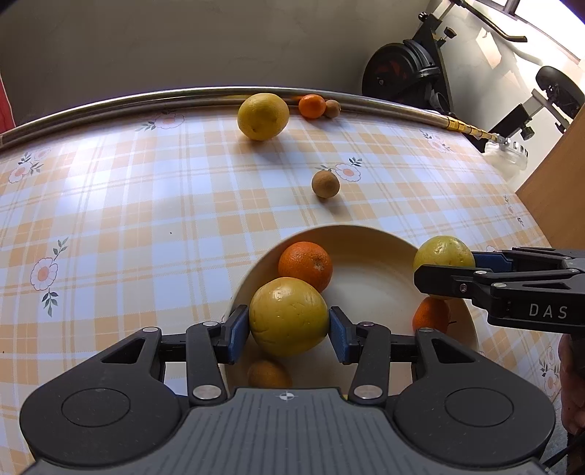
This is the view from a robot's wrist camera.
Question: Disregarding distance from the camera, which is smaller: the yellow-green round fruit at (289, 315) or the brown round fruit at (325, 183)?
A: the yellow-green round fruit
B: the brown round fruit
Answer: B

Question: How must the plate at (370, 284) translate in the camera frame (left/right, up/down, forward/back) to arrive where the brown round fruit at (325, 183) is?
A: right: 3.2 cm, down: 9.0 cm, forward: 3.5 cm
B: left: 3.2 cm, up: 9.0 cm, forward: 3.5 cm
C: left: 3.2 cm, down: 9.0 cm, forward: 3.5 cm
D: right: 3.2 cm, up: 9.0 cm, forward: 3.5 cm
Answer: B

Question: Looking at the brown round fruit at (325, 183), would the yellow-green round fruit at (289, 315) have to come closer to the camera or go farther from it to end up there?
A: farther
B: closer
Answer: A

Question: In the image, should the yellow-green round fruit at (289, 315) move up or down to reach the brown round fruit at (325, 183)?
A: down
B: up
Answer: B

